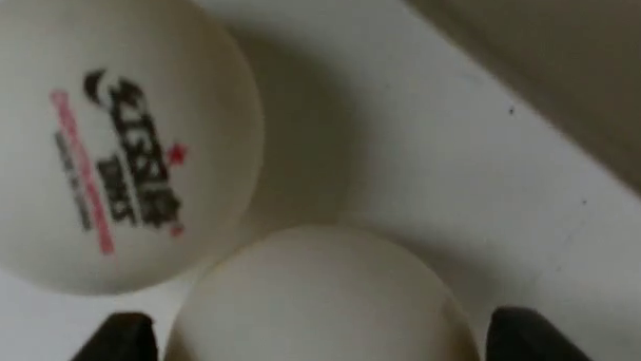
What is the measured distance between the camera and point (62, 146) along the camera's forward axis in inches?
3.94

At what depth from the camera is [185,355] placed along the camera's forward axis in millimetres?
112

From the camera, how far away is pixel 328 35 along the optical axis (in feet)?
0.461

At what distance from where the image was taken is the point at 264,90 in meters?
0.140

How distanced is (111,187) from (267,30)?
47 mm

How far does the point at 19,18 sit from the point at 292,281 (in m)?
0.043

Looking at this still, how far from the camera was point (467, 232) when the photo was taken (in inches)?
5.66

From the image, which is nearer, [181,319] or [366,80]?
[181,319]

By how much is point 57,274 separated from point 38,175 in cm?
1.2

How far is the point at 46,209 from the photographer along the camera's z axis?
101mm

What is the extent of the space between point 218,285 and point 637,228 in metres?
0.067

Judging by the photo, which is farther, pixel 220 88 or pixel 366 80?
pixel 366 80

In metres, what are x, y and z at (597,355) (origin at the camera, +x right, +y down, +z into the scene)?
(0.041, 0.026, 0.146)

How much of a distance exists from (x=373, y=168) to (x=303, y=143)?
11 mm

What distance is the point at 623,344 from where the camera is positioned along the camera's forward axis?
14.6cm

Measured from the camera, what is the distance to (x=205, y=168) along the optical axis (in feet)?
0.349

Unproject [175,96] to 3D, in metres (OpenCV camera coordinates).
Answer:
(-0.016, -0.009, 0.104)

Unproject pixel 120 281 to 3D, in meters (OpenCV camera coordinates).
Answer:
(-0.022, 0.011, 0.107)

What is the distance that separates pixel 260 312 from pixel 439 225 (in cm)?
4.3

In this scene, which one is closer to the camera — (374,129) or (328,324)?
(328,324)

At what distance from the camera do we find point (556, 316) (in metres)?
0.145
